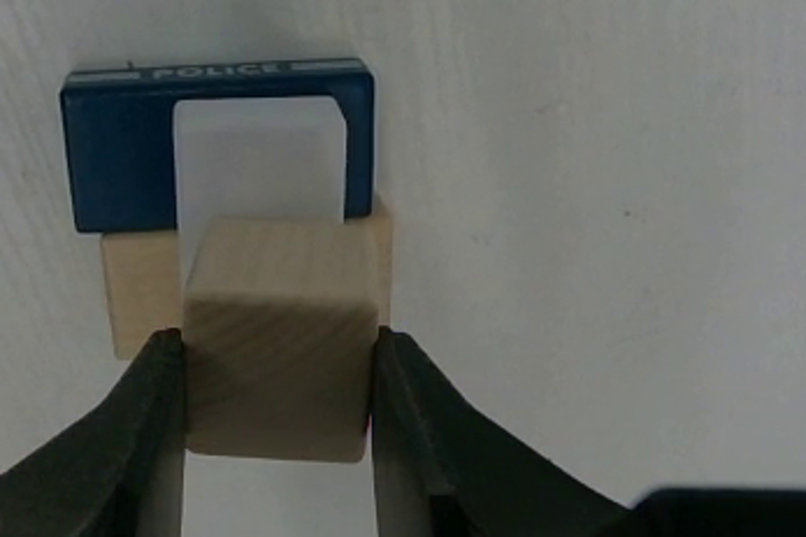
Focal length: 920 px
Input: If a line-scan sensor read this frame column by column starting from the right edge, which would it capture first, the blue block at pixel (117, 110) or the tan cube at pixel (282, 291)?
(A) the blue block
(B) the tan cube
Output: B
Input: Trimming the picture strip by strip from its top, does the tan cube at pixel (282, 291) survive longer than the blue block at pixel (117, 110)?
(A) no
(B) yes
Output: B
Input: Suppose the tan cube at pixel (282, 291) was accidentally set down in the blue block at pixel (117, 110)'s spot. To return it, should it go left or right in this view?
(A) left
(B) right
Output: B
